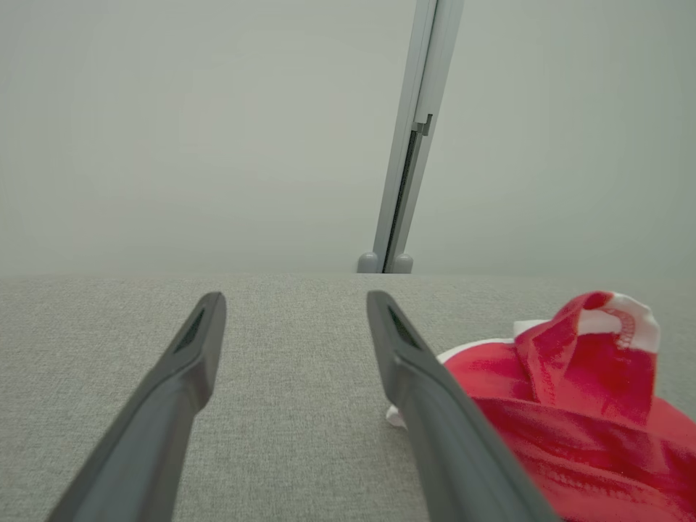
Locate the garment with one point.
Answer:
(580,406)

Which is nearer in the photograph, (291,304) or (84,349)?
(84,349)

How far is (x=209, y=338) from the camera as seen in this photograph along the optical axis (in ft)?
0.265

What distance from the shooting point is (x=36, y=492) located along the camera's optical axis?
0.146m

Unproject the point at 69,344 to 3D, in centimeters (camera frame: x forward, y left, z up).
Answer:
(24.0, 20.9, -6.2)

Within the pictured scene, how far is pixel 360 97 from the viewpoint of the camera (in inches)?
23.61

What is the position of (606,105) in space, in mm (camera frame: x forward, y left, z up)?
(673, -451, 273)

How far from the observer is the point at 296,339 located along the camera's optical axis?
27.3 centimetres

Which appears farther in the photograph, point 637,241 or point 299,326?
point 637,241

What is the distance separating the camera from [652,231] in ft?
2.708

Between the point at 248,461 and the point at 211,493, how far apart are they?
0.077ft

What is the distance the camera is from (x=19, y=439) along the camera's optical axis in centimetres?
16.7

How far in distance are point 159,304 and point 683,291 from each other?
604 millimetres

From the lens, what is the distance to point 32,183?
55.6cm

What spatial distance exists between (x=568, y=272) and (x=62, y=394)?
92.7cm

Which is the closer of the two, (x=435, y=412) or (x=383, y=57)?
(x=435, y=412)

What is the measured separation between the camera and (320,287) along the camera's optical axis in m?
0.364

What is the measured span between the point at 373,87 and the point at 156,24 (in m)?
0.341
